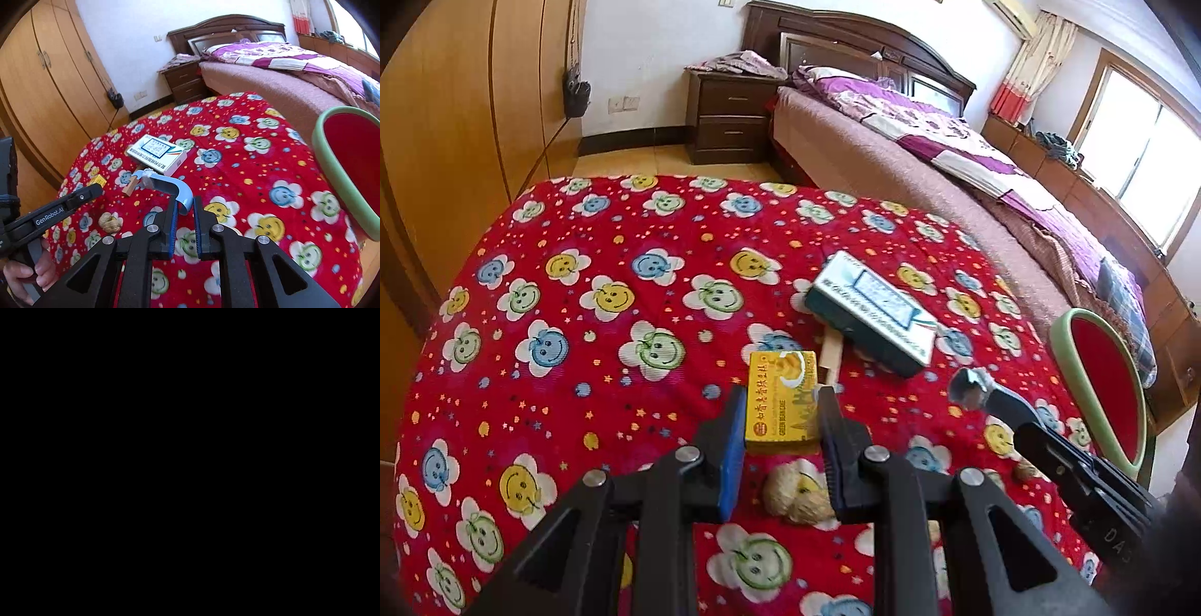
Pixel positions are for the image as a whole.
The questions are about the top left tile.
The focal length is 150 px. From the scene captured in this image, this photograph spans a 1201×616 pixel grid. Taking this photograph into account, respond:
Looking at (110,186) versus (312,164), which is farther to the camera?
(110,186)

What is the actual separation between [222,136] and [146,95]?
1.86 metres

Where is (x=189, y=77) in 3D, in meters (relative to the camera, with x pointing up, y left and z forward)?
(0.953, -0.028, 1.465)

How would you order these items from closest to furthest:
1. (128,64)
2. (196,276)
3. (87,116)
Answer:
(196,276)
(87,116)
(128,64)

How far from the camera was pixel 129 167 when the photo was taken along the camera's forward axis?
9.82 inches

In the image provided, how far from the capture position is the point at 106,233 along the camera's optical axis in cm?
16.3

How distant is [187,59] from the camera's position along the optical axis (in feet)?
4.53

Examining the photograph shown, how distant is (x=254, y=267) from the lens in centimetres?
5.4

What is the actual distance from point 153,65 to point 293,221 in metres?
2.00

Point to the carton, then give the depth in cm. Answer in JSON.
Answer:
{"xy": [157, 154], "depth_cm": 20.7}

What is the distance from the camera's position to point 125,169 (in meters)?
0.25

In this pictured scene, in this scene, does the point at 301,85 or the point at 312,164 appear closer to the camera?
the point at 312,164

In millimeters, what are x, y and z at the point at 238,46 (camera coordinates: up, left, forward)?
(1277, -572, 1169)

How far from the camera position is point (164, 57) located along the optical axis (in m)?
1.50

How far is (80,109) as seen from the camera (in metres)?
0.74

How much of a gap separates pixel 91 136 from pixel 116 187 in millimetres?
796

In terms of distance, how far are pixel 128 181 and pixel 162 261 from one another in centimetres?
14.4

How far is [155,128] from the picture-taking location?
0.32 meters

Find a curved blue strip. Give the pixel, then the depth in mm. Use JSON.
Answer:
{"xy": [171, 187], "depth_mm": 130}
